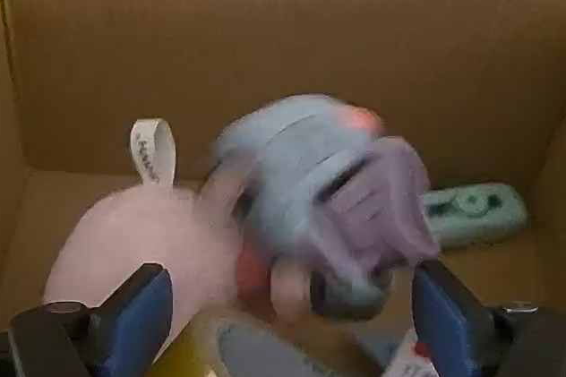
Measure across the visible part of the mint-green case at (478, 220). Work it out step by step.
Real size ≈ 2.6 cm
Edges: (471, 184), (483, 242)
Apparent size = √((483 - 471)² + (242 - 184)²) = 59 px
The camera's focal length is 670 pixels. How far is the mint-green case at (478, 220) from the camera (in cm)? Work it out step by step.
Distance from the camera = focal length × real size / apparent size = 670 × 2.6 / 59 = 29.5 cm
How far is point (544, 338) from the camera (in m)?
0.088
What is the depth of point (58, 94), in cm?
25.6
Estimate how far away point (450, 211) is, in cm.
27.5
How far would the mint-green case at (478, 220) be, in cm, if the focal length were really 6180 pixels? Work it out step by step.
Distance from the camera = focal length × real size / apparent size = 6180 × 2.6 / 59 = 272.3 cm
